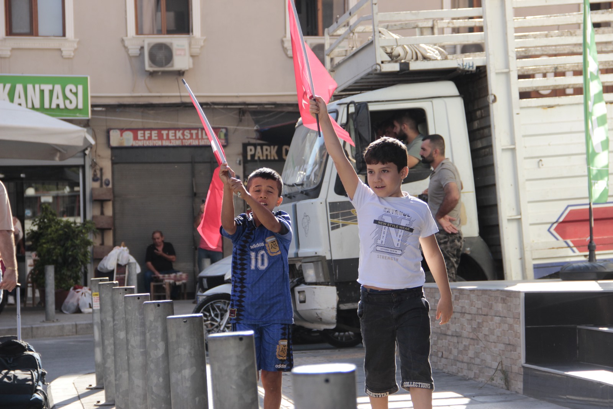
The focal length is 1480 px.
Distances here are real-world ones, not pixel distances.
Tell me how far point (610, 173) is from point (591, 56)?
1.46 metres

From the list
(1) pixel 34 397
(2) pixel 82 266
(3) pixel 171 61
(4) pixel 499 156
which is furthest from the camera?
(3) pixel 171 61

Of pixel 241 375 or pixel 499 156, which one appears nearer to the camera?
pixel 241 375

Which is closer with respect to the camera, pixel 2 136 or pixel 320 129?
pixel 320 129

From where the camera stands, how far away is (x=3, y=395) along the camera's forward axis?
917 centimetres

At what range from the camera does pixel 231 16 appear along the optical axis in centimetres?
3195

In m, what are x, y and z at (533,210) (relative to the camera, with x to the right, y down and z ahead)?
(2.20, 0.05, 14.35)

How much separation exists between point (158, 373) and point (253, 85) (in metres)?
24.5

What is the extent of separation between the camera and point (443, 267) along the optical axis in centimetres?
773

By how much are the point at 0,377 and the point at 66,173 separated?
21953 mm

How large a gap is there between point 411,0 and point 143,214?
24.8 ft

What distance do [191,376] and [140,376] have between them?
2.27m

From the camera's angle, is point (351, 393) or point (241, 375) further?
point (241, 375)

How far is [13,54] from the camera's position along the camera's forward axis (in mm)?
30539

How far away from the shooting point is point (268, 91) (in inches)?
1263

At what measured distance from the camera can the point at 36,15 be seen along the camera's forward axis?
3108cm

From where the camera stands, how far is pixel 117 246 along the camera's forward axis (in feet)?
96.6

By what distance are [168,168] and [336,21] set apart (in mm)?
14243

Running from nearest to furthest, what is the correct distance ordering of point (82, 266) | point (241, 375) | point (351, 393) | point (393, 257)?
point (351, 393), point (241, 375), point (393, 257), point (82, 266)

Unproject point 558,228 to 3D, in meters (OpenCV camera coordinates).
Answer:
(2.45, 0.24, 14.39)

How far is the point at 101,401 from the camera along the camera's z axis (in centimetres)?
1124

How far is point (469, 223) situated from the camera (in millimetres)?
14641

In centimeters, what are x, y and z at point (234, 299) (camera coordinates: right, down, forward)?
(-41, 54, 841)
